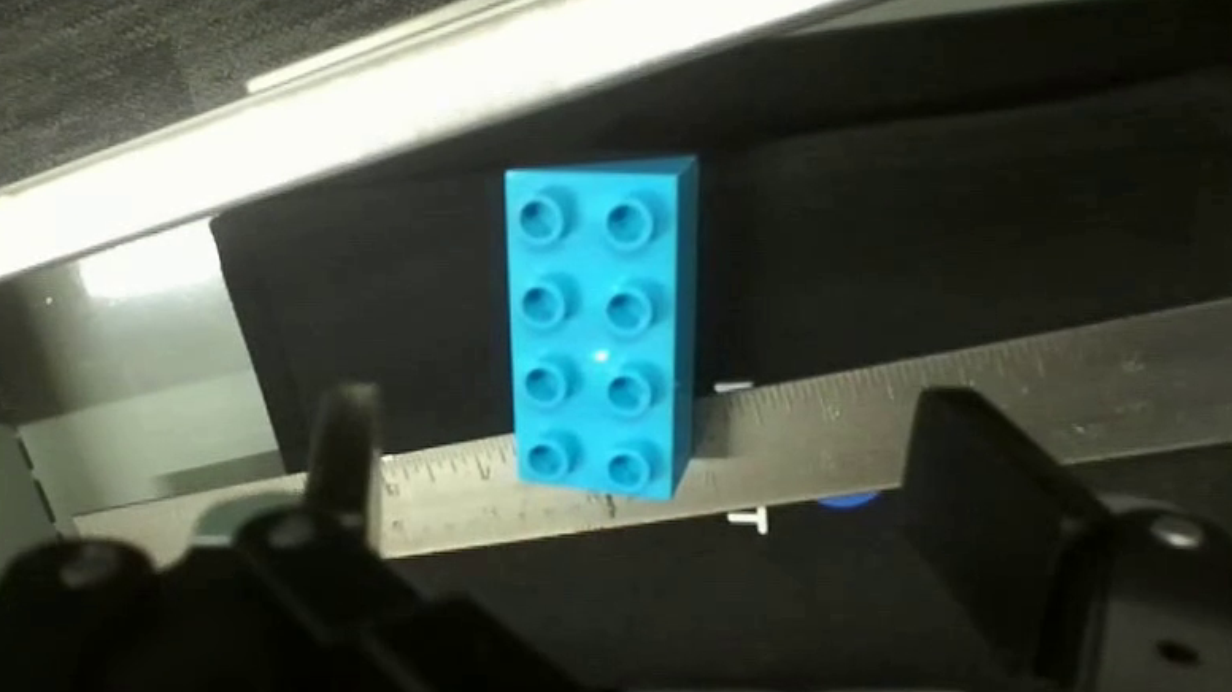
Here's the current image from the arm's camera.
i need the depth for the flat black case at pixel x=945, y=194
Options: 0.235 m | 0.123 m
0.235 m

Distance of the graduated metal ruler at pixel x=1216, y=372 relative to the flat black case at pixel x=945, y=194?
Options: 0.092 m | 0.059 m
0.059 m

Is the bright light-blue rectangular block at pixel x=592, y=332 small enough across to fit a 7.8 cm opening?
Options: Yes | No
Yes

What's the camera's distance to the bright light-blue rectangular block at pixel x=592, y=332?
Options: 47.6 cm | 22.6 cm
22.6 cm

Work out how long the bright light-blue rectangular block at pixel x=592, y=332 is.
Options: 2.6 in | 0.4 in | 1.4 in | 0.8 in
2.6 in

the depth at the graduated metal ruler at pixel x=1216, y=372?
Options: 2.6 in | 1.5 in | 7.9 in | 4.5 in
7.9 in

